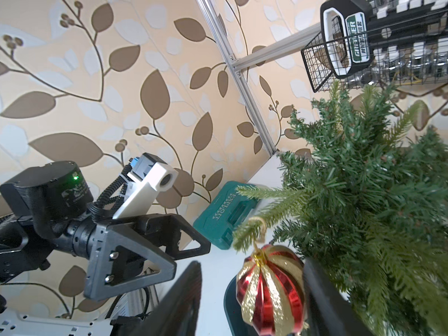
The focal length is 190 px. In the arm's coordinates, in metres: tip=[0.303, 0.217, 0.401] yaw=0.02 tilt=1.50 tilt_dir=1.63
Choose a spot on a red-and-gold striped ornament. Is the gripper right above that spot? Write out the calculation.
Red-and-gold striped ornament: at (271, 287)
Spot straight below the gripper: (294, 332)
Gap right in the image ≈ -0.007 m
Gap up in the image ≈ 0.019 m
Image right, in the arm's axes = (cos(yaw), sin(yaw)) = (cos(0.02), sin(0.02)) = (1.000, 0.020)
Image up, in the arm's axes = (-sin(yaw), cos(yaw)) = (-0.020, 1.000)
Move = gap right × image right + gap up × image up = -0.007 × (1.000, 0.020) + 0.019 × (-0.020, 1.000) = (-0.007, 0.019) m
Target = tip + move = (0.303, 0.217) + (-0.007, 0.019) = (0.296, 0.236) m
Distance to move = √((-0.007)² + 0.019²) = 0.02025 m
Lined up (within 0.02 m)? 0.02025 ≥ 0.02, so no
